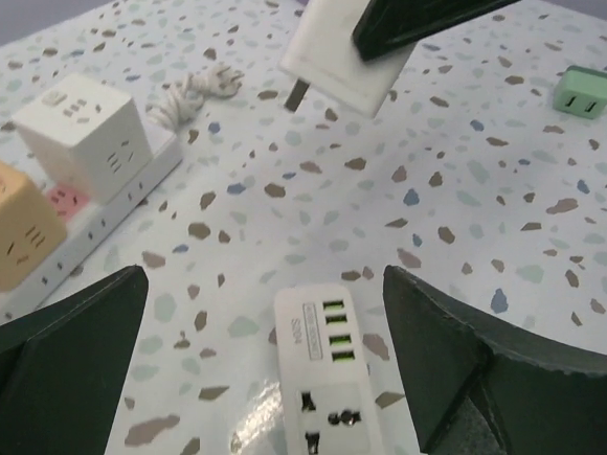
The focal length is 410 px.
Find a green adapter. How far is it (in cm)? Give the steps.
Position in the image: (581, 90)
Endpoints: (576, 115), (588, 68)
Size in pixels = √((588 − 576)² + (115 − 68)²) = 49 px
Actual size ≈ 4.9 cm
Distance from the camera = focal length × actual size / size in pixels = 410 × 4.9 / 49 = 41.0 cm
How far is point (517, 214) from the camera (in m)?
0.326
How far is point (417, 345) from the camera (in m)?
0.113
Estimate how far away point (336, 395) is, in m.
0.219
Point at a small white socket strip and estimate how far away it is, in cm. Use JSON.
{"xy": [327, 372], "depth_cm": 22.6}
